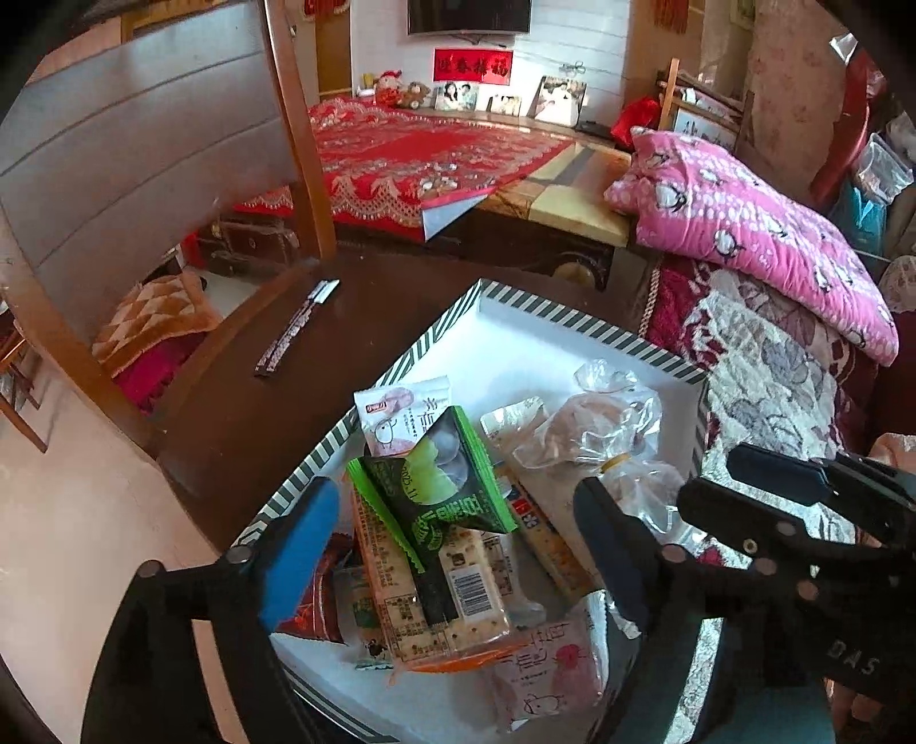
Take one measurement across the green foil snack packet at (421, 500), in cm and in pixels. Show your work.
Real span ≈ 5.5 cm
Endpoints: (383, 522), (490, 463)
Span in pixels = √((490 − 383)² + (522 − 463)²) = 122 px
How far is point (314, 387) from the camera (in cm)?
27.8
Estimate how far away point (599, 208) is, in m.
0.518
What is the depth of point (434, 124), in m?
1.009
